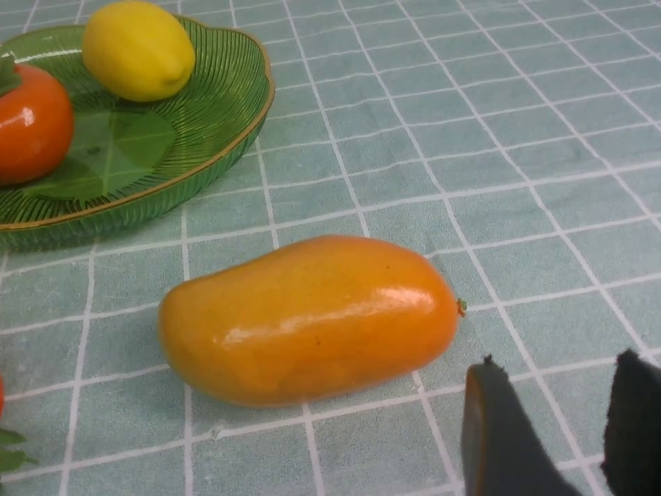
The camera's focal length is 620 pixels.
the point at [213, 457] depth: 24 centimeters
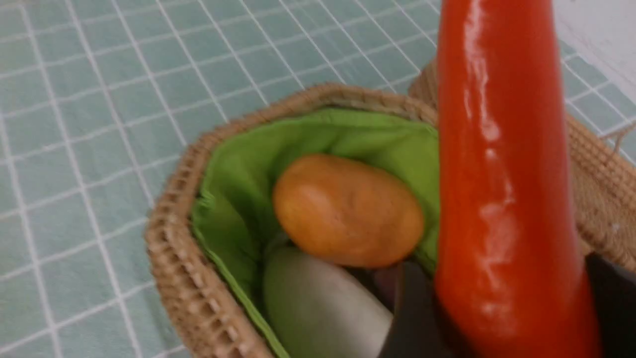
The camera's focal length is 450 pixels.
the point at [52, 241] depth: 33 centimeters
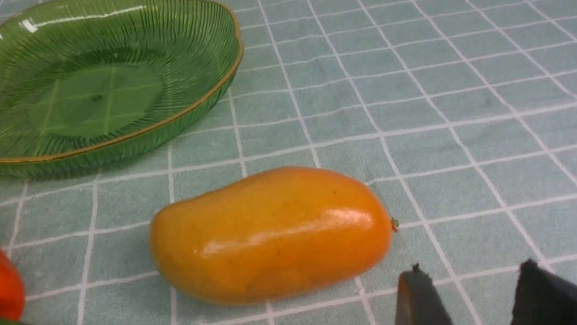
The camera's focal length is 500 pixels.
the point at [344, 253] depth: 23 centimeters
